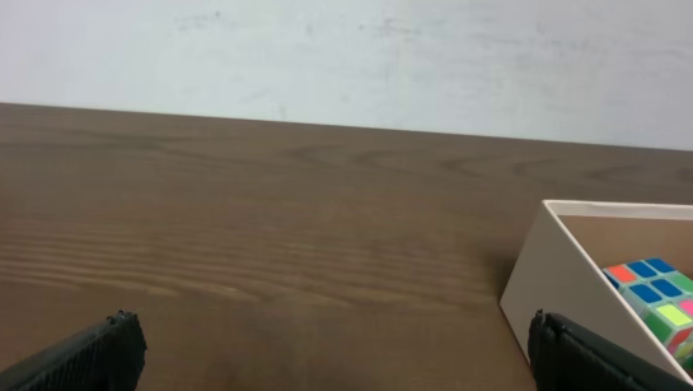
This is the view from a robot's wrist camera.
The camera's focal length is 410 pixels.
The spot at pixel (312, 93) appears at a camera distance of 58.0 cm.
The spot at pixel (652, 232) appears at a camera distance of 30.0 cm.
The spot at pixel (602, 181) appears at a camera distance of 53.7 cm.
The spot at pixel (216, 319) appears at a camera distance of 29.9 cm.
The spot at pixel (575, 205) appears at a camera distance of 28.2 cm.
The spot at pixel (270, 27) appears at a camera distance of 53.0 cm.
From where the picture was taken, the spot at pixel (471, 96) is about 58.8 cm away.
